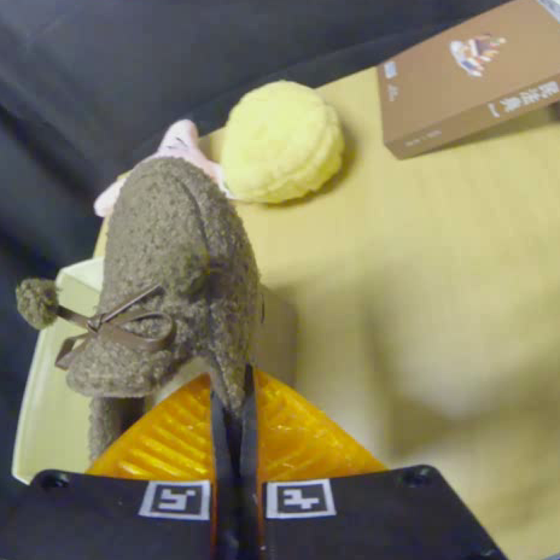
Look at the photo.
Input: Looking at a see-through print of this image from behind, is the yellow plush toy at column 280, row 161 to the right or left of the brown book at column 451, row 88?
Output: Right.
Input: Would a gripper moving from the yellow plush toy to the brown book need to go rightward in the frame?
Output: Yes.
